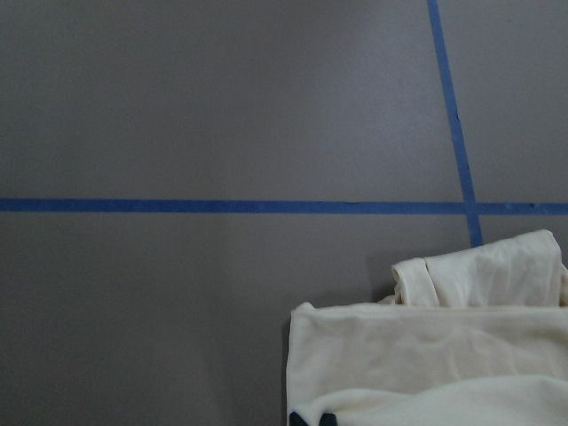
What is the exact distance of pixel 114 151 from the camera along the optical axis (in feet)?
1.063

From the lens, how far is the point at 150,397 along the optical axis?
0.890 feet

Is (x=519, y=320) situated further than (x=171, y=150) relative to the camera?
No

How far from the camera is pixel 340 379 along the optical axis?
0.881 ft

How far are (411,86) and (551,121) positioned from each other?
0.126 metres

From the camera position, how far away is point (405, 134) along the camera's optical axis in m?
0.345

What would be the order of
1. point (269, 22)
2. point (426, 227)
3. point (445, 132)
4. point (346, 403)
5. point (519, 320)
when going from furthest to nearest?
point (269, 22) > point (445, 132) > point (426, 227) > point (519, 320) > point (346, 403)

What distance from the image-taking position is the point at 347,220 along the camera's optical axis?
1.046ft

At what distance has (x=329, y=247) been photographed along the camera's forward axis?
0.311 m

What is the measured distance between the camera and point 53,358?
275 millimetres

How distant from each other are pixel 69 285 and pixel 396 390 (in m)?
0.234

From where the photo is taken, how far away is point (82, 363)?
276 mm

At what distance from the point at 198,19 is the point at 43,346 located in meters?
0.290

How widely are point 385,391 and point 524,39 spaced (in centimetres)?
34.3

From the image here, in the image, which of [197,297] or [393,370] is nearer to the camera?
[393,370]

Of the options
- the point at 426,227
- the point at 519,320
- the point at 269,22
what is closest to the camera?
the point at 519,320

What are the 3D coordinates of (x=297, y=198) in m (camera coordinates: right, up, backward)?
(0.010, 0.013, -0.322)

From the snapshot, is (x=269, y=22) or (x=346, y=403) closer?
(x=346, y=403)

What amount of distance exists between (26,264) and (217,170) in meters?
0.152

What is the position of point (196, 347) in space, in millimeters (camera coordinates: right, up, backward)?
(-60, -90, -282)

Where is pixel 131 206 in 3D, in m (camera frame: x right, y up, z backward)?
(-0.115, 0.007, -0.311)

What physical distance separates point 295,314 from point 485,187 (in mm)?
189

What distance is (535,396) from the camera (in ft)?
0.861
